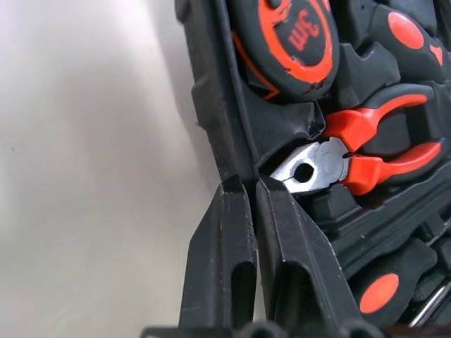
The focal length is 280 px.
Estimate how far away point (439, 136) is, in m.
0.140
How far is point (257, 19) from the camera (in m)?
0.089
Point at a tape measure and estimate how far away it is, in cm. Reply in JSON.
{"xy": [285, 39], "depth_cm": 9.5}
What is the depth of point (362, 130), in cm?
12.0
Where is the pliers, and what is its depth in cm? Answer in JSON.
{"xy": [317, 165], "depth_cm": 11.4}
